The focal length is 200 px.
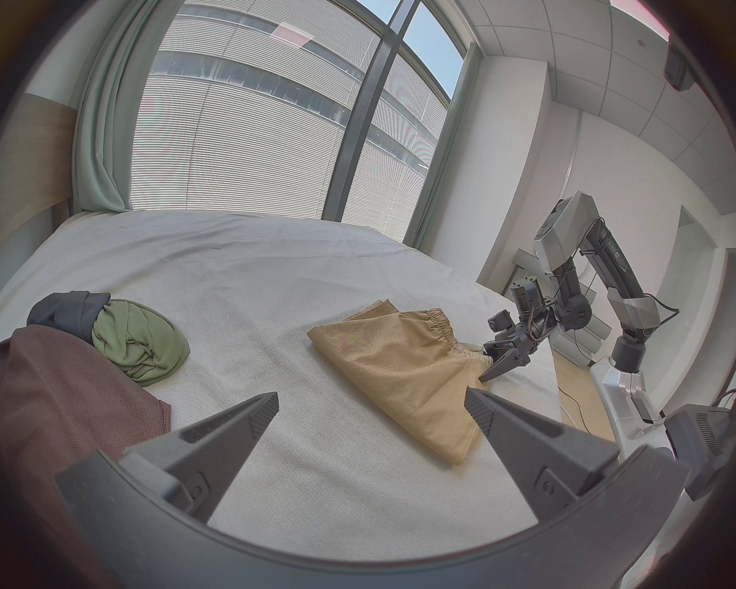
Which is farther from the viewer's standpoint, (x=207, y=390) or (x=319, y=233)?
(x=319, y=233)

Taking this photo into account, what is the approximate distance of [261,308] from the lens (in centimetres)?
31.0

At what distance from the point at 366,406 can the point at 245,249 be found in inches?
19.86

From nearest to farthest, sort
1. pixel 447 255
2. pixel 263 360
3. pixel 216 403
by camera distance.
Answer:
pixel 216 403 < pixel 263 360 < pixel 447 255

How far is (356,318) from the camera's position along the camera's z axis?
14.26 inches

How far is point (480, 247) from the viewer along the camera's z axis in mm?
1773

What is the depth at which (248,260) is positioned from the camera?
44.4 centimetres

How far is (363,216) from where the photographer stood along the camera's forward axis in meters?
1.626

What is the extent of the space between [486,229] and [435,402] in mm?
1995

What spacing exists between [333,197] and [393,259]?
841 millimetres

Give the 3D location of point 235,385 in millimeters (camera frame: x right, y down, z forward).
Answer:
(-147, 101, 184)

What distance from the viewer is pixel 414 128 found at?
4.687 ft

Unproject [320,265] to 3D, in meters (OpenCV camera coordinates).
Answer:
(-0.134, -0.083, 0.554)

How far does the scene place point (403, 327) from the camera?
0.335 m

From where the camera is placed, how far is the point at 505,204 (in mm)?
1549

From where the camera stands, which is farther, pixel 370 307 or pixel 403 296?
pixel 403 296

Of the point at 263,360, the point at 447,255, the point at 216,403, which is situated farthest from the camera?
the point at 447,255

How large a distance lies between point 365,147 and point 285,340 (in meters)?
1.549

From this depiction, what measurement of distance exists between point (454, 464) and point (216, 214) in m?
1.129

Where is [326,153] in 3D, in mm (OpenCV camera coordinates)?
(-295, -1006, 1210)

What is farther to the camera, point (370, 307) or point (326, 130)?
point (326, 130)

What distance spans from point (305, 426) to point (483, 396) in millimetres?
177

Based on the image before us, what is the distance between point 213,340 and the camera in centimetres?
22.0
